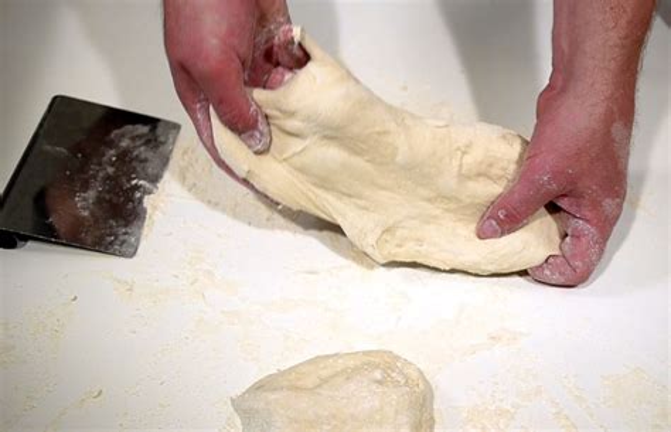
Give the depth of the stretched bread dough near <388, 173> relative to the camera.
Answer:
1116 mm
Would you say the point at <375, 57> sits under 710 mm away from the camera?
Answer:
No
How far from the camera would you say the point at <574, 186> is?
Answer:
1093 mm
